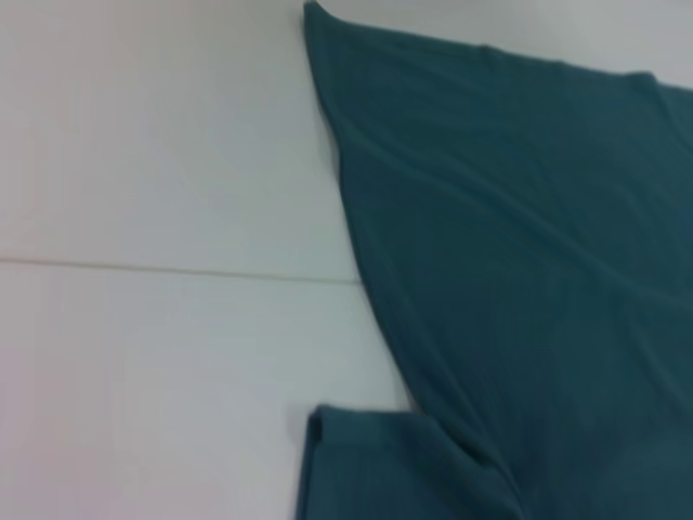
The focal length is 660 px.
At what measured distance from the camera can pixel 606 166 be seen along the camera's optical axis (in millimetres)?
555

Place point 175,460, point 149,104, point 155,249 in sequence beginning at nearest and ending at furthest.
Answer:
point 175,460 → point 155,249 → point 149,104

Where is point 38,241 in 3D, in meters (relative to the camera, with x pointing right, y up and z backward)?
(-0.155, 0.012, -0.342)

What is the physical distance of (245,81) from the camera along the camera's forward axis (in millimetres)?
502

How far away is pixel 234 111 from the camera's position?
1.544ft

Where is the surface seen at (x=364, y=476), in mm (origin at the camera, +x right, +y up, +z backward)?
(11, -95, -297)

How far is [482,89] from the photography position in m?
0.593

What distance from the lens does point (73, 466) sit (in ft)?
0.877

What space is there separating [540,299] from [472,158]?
14.1 cm

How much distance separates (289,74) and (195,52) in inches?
2.90

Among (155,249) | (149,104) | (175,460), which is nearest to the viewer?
(175,460)

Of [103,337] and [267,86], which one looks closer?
[103,337]

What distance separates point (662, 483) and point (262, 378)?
0.208 meters

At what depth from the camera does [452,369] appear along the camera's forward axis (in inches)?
13.80

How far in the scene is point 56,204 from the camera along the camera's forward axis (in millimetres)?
363

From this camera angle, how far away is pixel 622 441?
13.77 inches

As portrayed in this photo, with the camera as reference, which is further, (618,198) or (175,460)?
(618,198)

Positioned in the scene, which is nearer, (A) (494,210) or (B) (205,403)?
(B) (205,403)

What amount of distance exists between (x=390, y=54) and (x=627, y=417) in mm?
370

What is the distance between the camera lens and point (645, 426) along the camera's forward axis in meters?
0.361

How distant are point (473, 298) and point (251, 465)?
175 mm

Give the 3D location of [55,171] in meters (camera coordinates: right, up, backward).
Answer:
(-0.162, 0.053, -0.380)

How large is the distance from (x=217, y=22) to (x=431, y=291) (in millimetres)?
311
